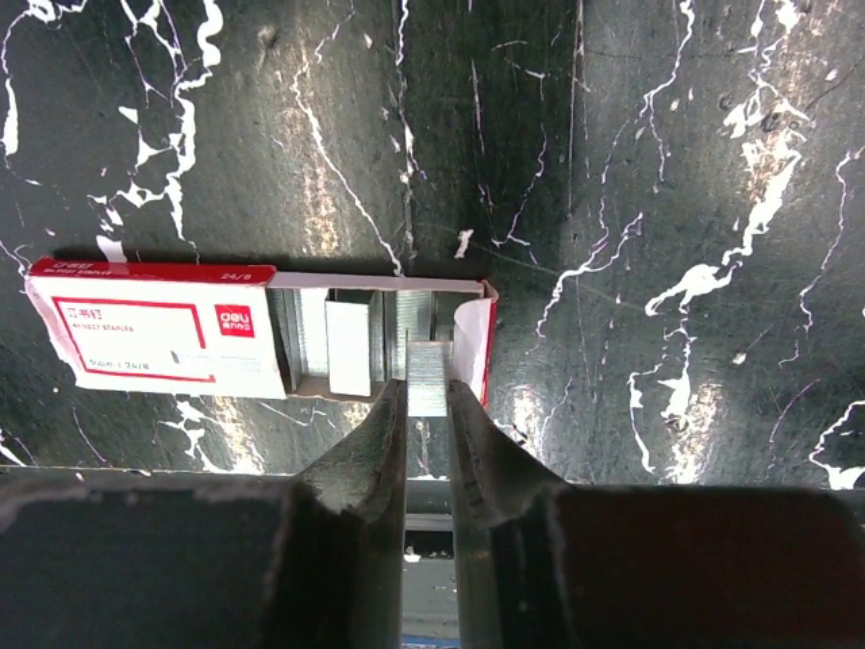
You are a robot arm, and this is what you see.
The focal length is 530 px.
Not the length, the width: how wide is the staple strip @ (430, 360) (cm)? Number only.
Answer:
1.2
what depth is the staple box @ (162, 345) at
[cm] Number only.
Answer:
15.1
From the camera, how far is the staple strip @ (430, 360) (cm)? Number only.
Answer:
14.4
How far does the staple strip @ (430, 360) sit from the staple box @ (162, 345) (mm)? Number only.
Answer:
77
